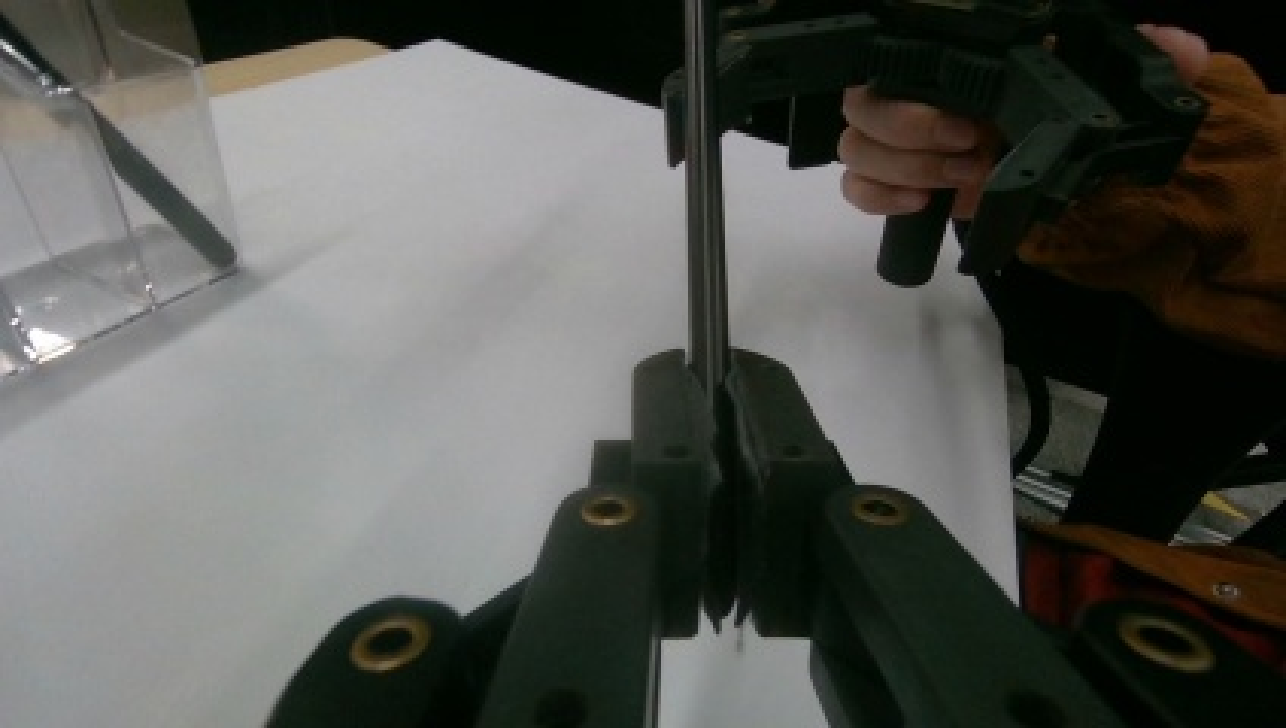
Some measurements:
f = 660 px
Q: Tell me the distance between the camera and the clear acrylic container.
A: 22.5 cm
